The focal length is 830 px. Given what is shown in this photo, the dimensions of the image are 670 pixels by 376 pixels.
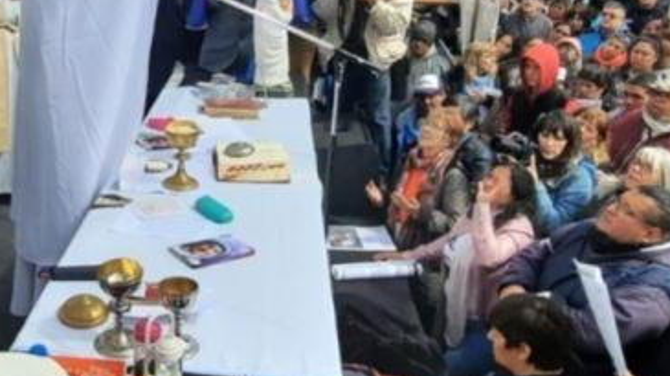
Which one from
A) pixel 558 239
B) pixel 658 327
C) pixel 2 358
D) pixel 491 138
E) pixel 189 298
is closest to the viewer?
pixel 2 358

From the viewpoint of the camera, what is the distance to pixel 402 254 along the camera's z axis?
3.95 meters

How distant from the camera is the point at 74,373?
186 centimetres

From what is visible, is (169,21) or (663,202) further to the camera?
(169,21)

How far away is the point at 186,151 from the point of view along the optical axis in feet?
9.97

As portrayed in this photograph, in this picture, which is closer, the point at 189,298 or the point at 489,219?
the point at 189,298

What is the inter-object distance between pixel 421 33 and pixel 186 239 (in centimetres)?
427

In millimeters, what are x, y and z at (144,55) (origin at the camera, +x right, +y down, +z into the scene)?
(-638, -448, 2793)

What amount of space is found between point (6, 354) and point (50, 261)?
225 cm

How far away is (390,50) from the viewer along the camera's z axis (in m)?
6.34

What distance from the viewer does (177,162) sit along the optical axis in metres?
3.00

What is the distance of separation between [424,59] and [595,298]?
4333 mm

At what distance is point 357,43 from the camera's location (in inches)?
256

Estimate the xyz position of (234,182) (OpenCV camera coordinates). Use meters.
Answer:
(-0.35, -0.03, 2.98)

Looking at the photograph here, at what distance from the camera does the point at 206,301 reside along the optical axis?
2.22 meters

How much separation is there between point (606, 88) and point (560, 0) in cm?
340

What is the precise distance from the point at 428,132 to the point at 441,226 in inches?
33.7

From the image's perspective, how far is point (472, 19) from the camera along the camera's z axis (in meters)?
8.11

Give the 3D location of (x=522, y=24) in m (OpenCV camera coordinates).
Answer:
(1.57, -1.37, 6.80)

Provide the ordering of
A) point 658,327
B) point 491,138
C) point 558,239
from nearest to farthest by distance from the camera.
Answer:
1. point 658,327
2. point 558,239
3. point 491,138

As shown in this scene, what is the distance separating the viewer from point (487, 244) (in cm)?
340

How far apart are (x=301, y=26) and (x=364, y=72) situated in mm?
737
